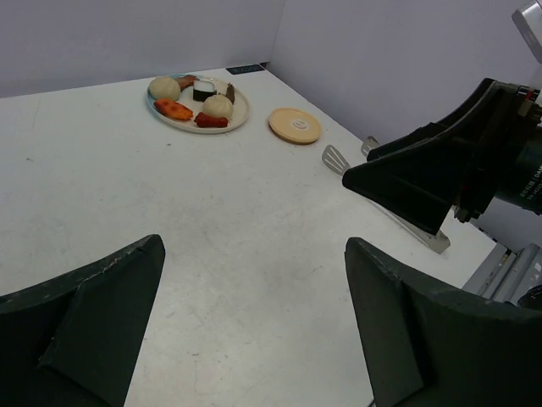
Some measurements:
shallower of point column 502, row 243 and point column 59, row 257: Point column 59, row 257
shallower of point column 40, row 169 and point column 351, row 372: Point column 351, row 372
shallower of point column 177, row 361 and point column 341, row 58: Point column 177, row 361
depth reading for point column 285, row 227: 51 cm
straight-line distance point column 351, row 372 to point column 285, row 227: 22 cm
